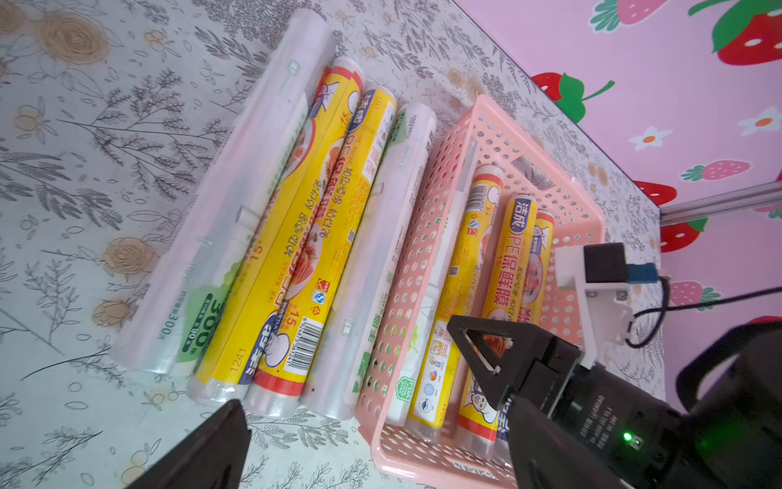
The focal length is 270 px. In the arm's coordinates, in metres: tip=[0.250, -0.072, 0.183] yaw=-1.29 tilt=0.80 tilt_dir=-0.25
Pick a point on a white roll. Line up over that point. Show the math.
White roll: pixel (164, 338)
Going straight down, the gripper lands at: (301, 355)
Gap right in the picture ≈ -0.086 m
Gap up in the picture ≈ 0.016 m
Picture right, in the arm's axes = (cos(yaw), sin(yaw)) = (cos(-1.29), sin(-1.29)) = (0.277, -0.961)
Picture up, in the arm's axes = (-sin(yaw), cos(yaw)) = (0.961, 0.277)
Move = gap right × picture right + gap up × picture up = -0.086 × (0.277, -0.961) + 0.016 × (0.961, 0.277) = (-0.008, 0.087) m
New position = tip + move = (0.250, -0.072) + (-0.008, 0.087) = (0.242, 0.015) m
Distance to move = √((-0.008)² + 0.087²) = 0.087 m
Lined up before the move (within 0.02 m)? 0.087 ≥ 0.02, so no
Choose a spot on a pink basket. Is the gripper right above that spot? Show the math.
Pink basket: pixel (441, 465)
Going straight down, the gripper lands at: (301, 355)
Gap right in the picture ≈ 0.101 m
Gap up in the picture ≈ -0.078 m
Picture right, in the arm's axes = (cos(yaw), sin(yaw)) = (cos(-1.29), sin(-1.29)) = (0.277, -0.961)
Picture up, in the arm's axes = (-sin(yaw), cos(yaw)) = (0.961, 0.277)
Move = gap right × picture right + gap up × picture up = 0.101 × (0.277, -0.961) + (-0.078) × (0.961, 0.277) = (-0.047, -0.119) m
New position = tip + move = (0.250, -0.072) + (-0.047, -0.119) = (0.203, -0.191) m
Distance to move = √((-0.047)² + (-0.119)²) = 0.128 m
Lined up (within 0.02 m)? 0.128 ≥ 0.02, so no
